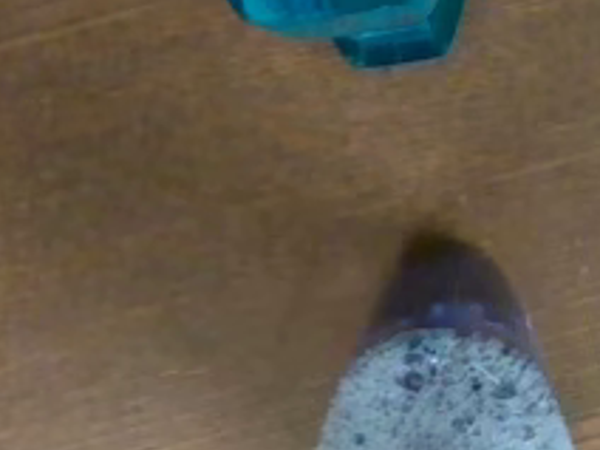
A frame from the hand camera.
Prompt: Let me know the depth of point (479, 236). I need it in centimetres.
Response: 23.1 cm

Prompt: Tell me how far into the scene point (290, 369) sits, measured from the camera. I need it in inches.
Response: 9.6 in

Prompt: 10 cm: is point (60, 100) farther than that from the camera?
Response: yep

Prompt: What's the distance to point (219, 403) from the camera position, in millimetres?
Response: 248 mm

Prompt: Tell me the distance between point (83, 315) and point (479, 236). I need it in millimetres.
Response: 107 mm

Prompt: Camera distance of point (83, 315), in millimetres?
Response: 253 mm

